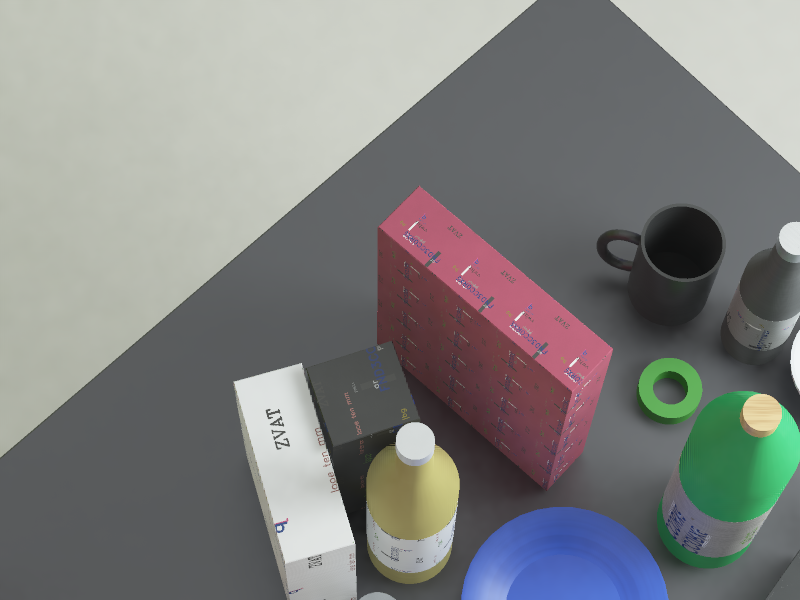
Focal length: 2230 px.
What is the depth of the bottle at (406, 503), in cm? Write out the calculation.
True size ≈ 7.4 cm
Edge pixels: (366, 503), (457, 503)
Size in the image = 457 − 366 = 91 px
Distance from the camera = focal length × true size / size in the image = 2230 × 7.4 / 91 = 181.3 cm
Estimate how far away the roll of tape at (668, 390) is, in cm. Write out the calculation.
True size ≈ 6.1 cm
Edge pixels: (658, 422), (679, 360)
Size in the image = √((679 − 658)² + (422 − 360)²) = 65 px
Distance from the camera = focal length × true size / size in the image = 2230 × 6.1 / 65 = 209.3 cm
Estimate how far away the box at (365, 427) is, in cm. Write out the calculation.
True size ≈ 7.8 cm
Edge pixels: (325, 440), (417, 412)
Size in the image = √((417 − 325)² + (440 − 412)²) = 96 px
Distance from the camera = focal length × true size / size in the image = 2230 × 7.8 / 96 = 181.2 cm
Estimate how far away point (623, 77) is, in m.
2.15
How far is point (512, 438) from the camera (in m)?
1.96
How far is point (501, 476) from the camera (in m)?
2.01
